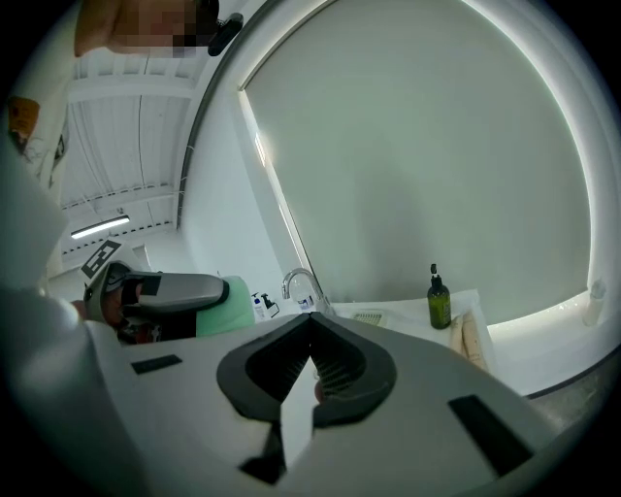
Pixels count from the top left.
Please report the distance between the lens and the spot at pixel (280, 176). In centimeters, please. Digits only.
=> 84.7
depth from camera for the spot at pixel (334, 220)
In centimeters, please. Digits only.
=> 71.8
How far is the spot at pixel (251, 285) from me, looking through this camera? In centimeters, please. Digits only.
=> 104.0
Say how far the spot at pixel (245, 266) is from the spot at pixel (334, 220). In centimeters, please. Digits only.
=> 71.6
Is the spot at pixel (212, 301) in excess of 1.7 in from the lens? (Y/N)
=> Y
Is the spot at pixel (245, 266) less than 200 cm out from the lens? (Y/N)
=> Y
